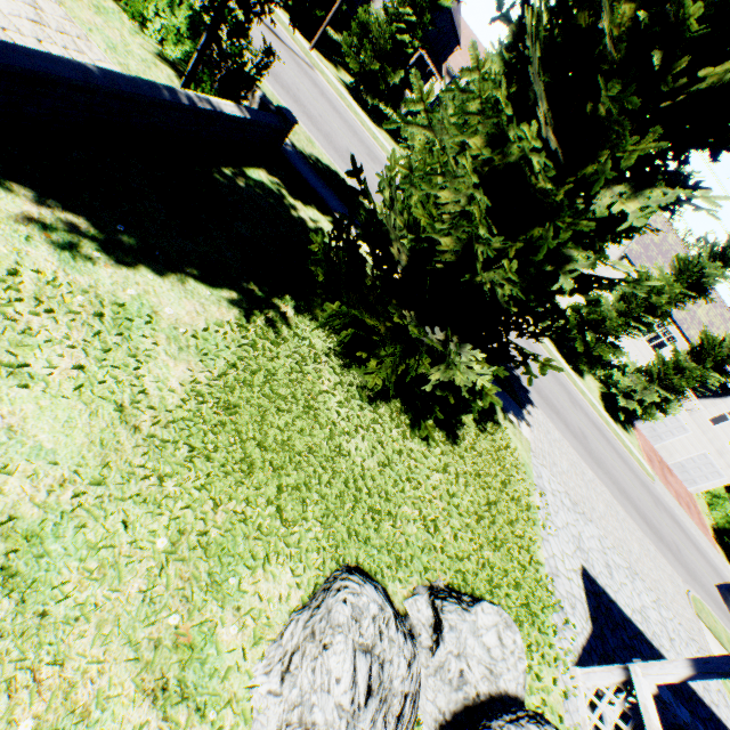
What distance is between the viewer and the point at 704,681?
10.6m

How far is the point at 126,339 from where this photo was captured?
3871mm

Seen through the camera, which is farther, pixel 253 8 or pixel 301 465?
pixel 253 8

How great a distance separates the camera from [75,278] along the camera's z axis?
3.84 m

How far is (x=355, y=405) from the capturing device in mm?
5898

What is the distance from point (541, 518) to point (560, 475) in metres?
3.33

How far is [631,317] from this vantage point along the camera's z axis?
2361 cm

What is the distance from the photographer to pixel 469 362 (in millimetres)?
5645

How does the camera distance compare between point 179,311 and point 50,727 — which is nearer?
point 50,727

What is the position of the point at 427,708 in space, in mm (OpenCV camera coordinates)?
(658, 3642, 3865)

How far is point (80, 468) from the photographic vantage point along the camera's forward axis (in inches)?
118

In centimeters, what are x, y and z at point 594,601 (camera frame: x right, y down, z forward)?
(527, 543, 838)

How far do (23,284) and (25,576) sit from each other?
2.58 m

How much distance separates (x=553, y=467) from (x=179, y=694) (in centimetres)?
1141

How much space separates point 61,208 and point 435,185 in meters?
4.56

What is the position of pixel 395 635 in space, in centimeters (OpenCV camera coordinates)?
(29, 256, 345)

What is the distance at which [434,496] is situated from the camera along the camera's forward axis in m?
6.13

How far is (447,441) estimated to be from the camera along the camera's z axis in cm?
758

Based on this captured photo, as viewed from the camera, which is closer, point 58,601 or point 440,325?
point 58,601

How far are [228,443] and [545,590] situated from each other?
6.90m

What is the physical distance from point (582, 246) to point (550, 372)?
1666 centimetres

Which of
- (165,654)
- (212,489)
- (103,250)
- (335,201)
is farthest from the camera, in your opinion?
(335,201)

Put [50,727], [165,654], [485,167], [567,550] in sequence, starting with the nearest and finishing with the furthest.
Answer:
1. [50,727]
2. [165,654]
3. [485,167]
4. [567,550]
